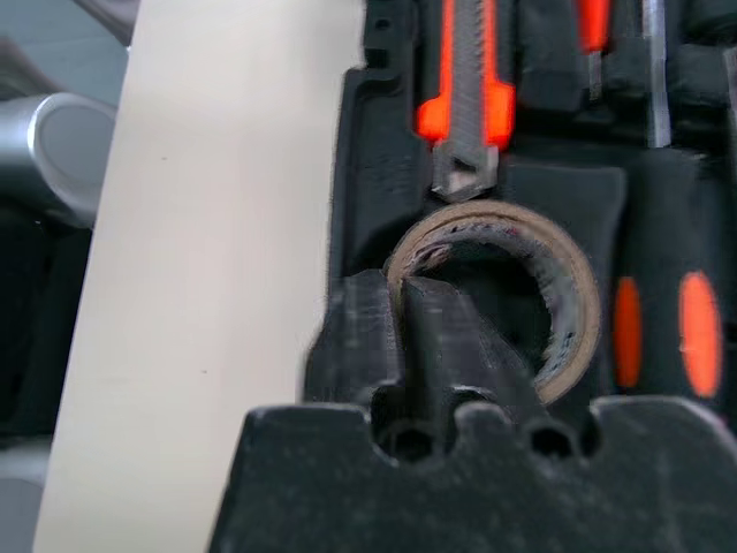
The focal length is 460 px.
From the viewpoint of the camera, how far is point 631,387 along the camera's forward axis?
11.7 centimetres

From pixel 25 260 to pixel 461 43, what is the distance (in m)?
0.32

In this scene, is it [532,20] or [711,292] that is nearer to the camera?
[711,292]

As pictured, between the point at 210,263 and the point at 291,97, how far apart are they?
0.228ft

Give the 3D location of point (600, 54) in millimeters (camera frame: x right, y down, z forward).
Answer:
(77, -72, 146)

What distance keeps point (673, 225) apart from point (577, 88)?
5.2 centimetres

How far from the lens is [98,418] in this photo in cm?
13.8

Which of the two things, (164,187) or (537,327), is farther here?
(164,187)

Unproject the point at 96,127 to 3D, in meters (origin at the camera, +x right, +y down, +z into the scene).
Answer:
(-0.187, -0.105, 0.318)

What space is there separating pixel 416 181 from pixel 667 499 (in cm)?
10.0

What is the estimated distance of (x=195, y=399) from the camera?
13.9 cm

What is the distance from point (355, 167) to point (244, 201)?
4.7 centimetres

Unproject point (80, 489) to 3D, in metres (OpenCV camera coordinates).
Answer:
(-0.082, 0.062, 0.132)

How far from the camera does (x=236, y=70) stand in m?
0.17

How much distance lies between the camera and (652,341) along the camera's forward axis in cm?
11.7

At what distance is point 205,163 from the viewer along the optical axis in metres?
0.16

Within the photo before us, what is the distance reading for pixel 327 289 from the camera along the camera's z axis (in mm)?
125

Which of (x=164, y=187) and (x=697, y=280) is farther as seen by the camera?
(x=164, y=187)

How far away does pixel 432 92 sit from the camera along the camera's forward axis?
0.14 m

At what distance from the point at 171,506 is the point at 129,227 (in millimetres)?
91

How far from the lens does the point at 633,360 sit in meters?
0.12
